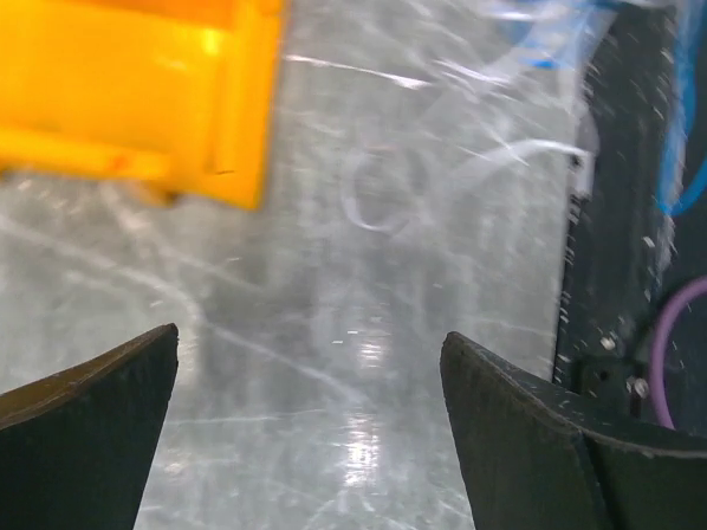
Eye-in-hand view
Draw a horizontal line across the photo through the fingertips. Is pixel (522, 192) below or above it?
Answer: above
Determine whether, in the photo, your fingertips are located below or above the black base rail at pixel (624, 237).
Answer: below
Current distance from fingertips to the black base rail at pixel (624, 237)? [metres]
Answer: 0.255
